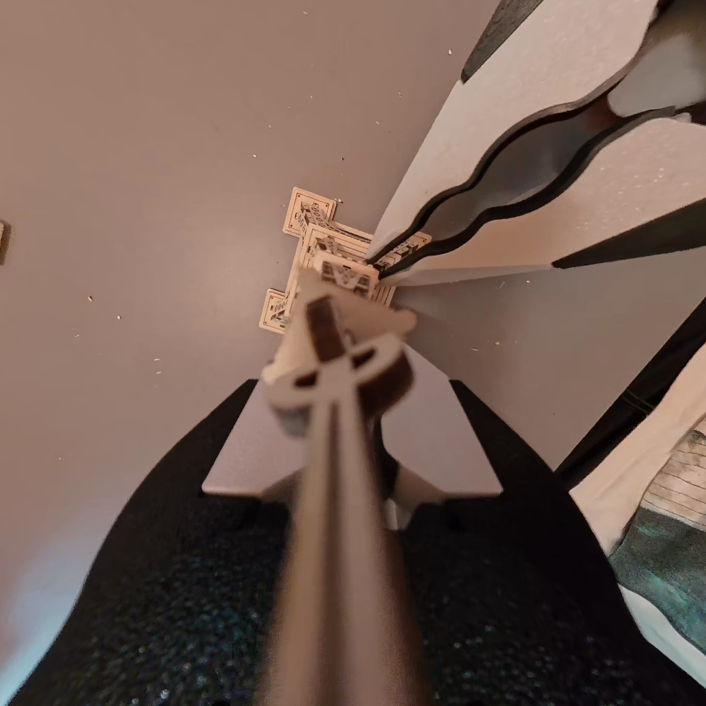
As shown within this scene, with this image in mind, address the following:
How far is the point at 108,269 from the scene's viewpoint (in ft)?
0.585

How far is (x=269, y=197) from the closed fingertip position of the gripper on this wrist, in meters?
0.090

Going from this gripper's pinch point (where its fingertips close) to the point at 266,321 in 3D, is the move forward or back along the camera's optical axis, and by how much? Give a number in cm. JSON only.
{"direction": "forward", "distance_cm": 3.5}

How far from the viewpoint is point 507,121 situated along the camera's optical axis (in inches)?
3.33

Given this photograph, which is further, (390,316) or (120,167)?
(120,167)

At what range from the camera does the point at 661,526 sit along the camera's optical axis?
250 millimetres

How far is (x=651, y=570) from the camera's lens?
254 mm

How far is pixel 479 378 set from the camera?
201 mm

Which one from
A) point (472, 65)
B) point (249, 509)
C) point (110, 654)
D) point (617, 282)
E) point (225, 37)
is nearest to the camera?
point (110, 654)

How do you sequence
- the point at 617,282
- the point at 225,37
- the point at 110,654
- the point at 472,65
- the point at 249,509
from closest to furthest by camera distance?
1. the point at 110,654
2. the point at 249,509
3. the point at 472,65
4. the point at 225,37
5. the point at 617,282

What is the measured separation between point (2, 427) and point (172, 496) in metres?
0.247

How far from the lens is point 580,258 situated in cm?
9.3

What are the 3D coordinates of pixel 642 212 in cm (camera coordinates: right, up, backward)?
(8.0, 3.9, -8.2)

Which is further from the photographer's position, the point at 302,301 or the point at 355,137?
the point at 355,137

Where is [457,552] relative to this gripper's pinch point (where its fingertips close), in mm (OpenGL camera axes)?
(18, -48, 102)

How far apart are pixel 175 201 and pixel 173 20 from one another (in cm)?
8.3

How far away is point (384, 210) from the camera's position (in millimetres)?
173

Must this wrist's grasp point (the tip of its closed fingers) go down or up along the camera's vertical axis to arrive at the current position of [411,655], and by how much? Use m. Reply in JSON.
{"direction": "down", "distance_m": 0.055}

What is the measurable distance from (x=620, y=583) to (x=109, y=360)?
0.469 meters

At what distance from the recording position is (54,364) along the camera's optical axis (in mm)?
193

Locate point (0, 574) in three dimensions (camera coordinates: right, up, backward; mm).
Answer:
(-280, -176, -236)

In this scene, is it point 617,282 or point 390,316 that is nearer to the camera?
point 390,316

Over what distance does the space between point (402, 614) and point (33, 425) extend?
277mm

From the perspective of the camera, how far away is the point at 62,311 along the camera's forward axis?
0.184 m

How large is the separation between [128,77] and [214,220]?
0.253 feet

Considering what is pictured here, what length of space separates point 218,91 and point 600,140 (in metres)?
0.177

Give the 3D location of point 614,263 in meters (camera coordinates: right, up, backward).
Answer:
(0.161, 0.055, -0.182)
